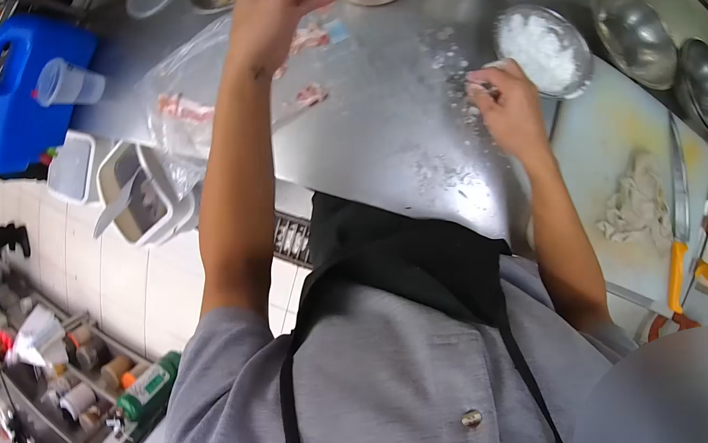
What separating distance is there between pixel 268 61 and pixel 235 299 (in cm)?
22.9

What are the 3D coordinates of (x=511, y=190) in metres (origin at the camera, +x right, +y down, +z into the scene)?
(0.232, -0.051, 0.453)

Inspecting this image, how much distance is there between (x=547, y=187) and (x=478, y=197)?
0.137 meters

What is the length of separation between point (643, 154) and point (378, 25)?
0.470m

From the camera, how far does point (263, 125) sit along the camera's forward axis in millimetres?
309

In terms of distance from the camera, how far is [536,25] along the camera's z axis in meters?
0.376

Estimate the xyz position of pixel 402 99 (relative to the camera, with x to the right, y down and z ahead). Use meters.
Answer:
(0.067, -0.176, 0.452)

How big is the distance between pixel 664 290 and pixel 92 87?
1211mm

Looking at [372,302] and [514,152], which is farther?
[514,152]

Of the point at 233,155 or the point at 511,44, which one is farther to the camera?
the point at 511,44

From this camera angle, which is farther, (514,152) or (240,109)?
(514,152)

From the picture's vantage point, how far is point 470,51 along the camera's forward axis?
435mm

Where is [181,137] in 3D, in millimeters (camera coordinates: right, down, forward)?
(-283, -145, 485)

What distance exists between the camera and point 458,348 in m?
0.199

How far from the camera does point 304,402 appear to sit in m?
0.185

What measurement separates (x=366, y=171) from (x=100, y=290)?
1.947 m

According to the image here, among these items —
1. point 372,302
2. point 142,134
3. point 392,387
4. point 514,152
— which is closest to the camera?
point 392,387

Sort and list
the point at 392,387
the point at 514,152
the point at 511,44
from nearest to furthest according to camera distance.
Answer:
the point at 392,387
the point at 514,152
the point at 511,44

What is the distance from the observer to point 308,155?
49.2cm

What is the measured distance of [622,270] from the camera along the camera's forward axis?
41.5 cm

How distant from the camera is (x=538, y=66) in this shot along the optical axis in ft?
1.347

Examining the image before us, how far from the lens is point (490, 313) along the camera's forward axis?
229 mm

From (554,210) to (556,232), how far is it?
0.026 meters
